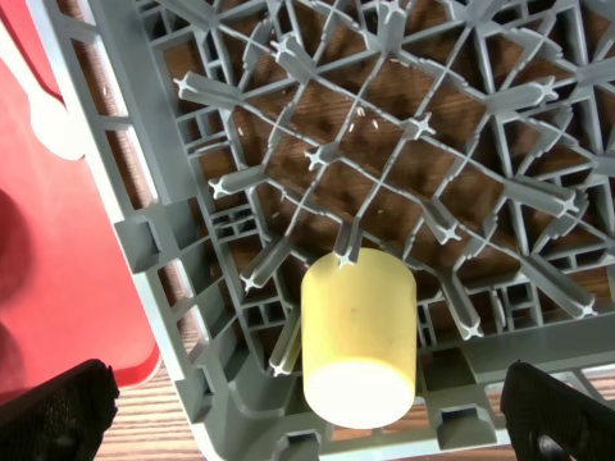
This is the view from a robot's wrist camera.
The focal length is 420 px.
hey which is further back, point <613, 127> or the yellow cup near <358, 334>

point <613, 127>

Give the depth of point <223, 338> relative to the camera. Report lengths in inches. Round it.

12

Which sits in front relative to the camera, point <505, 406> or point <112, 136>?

point <505, 406>

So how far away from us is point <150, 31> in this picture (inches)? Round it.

11

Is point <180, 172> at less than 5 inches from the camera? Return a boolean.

False

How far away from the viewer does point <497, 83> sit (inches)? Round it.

10

